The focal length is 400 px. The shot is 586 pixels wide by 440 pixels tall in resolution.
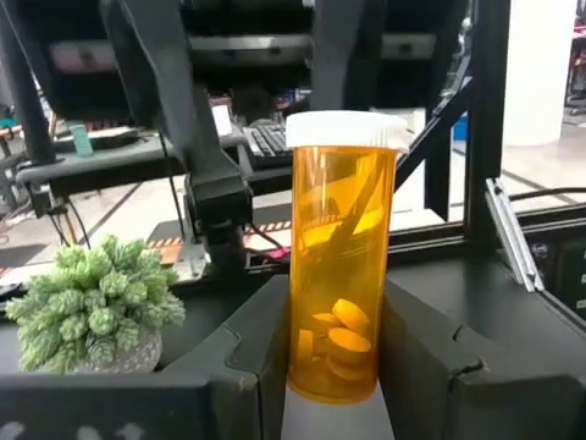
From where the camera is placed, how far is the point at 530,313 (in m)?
0.443

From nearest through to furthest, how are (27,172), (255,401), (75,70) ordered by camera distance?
(255,401), (75,70), (27,172)

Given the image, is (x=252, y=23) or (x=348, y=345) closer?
(x=348, y=345)

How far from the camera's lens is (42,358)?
0.346m

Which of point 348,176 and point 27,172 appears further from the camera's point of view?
point 27,172

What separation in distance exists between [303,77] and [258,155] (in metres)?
0.778

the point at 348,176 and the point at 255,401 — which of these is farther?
the point at 348,176

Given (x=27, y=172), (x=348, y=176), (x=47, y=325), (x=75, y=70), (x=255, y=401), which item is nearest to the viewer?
(x=255, y=401)

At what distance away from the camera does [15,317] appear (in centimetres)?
35.5

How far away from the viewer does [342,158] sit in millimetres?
83

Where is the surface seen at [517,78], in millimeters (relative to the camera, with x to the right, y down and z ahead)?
(2017, -1270, 3535)

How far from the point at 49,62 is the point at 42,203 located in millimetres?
866

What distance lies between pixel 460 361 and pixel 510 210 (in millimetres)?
539

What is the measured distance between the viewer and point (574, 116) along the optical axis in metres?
4.553

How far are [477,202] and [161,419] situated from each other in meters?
0.591

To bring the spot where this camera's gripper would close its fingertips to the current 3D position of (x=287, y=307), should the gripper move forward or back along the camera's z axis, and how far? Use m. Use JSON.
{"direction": "back", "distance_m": 0.022}

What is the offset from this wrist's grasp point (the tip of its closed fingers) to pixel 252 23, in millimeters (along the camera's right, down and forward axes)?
(-26, -96, 44)

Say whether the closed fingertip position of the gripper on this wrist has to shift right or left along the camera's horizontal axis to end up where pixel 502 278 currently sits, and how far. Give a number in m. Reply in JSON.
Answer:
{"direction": "right", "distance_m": 0.264}

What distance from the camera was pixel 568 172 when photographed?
10.157 feet

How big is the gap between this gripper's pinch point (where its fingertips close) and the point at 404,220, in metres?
0.608

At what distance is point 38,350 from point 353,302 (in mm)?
360

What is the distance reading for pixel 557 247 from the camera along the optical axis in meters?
0.583

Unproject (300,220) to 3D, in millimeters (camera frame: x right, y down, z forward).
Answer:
(2, 0, 89)

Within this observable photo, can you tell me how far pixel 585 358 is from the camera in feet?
1.218

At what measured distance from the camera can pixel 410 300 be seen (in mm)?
87

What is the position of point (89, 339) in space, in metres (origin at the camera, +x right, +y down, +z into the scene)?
(-0.184, 0.108, 0.355)

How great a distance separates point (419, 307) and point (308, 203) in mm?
32
